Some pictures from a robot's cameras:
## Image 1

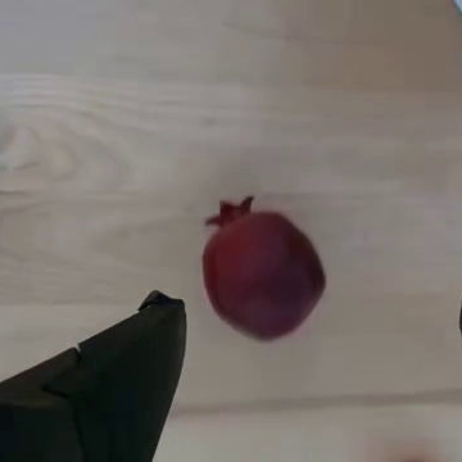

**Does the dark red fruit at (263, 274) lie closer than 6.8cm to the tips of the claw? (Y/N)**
Y.

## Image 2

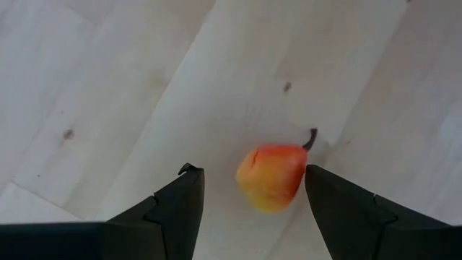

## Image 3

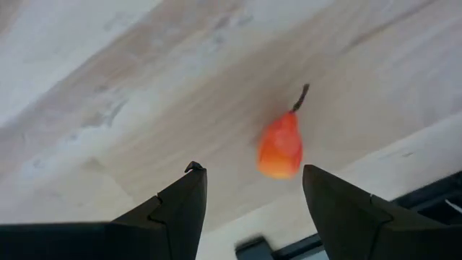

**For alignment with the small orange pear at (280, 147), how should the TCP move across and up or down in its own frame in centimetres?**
1.5cm to the right, 0.5cm up.

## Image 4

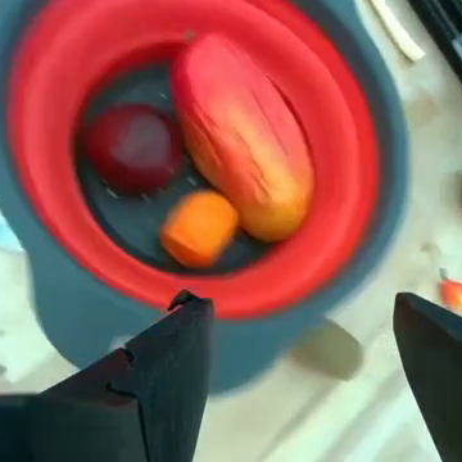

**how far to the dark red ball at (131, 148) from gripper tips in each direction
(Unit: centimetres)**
7.7cm to the left, 2.6cm up, 11.2cm forward.

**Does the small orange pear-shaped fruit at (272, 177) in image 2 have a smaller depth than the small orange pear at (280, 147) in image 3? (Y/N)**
Y.

